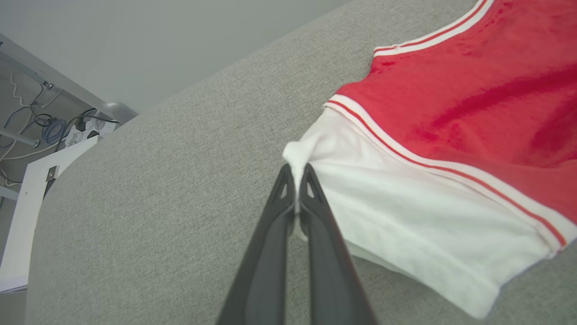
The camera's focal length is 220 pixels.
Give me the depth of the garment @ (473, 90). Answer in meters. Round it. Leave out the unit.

0.15

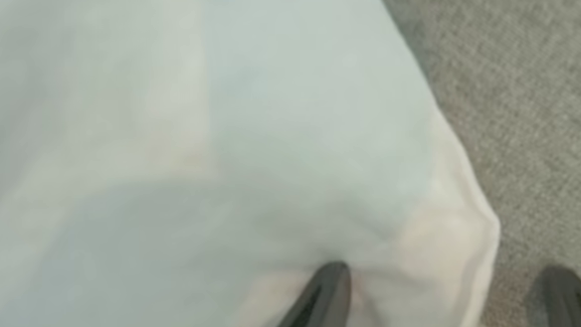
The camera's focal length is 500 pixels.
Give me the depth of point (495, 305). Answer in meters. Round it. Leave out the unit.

0.08

